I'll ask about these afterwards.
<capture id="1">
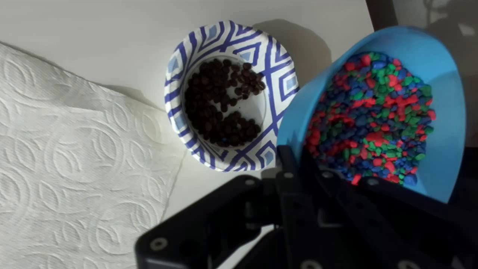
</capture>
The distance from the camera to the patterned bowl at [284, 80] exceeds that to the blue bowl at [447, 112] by 8.0 cm.
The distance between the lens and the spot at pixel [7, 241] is 20.6 cm.
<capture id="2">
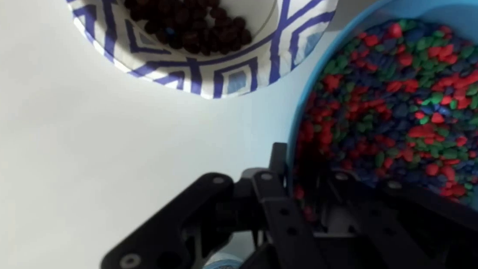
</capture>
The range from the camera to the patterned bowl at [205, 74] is 16.7 cm.
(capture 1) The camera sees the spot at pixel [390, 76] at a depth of 21.6 cm.
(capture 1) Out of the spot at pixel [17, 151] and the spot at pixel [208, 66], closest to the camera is the spot at pixel [17, 151].
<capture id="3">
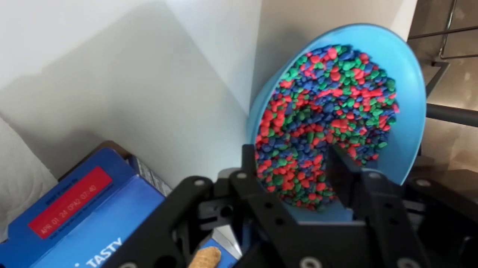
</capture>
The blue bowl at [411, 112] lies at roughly 26.1 cm from the camera.
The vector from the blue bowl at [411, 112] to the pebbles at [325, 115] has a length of 8.4 cm.
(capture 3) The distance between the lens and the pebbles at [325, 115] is 25.4 cm.
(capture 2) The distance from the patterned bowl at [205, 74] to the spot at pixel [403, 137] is 12.2 cm.
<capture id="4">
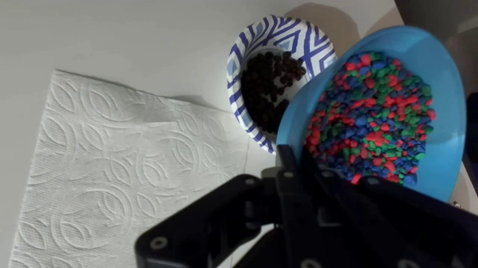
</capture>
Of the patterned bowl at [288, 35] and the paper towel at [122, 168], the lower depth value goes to the paper towel.
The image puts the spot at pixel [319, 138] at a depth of 20.5 cm.
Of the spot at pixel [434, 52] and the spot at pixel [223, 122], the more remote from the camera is the spot at pixel [223, 122].
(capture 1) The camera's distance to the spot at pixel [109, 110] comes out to 23.8 cm.
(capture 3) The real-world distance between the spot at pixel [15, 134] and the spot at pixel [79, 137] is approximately 3.4 cm.
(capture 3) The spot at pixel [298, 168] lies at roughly 25.1 cm from the camera.
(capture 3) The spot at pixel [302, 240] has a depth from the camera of 7.7 cm.
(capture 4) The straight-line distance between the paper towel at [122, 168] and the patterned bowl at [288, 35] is 21.5 cm.
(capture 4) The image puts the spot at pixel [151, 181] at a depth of 24.2 cm.
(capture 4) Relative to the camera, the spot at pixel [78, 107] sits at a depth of 21.8 cm.
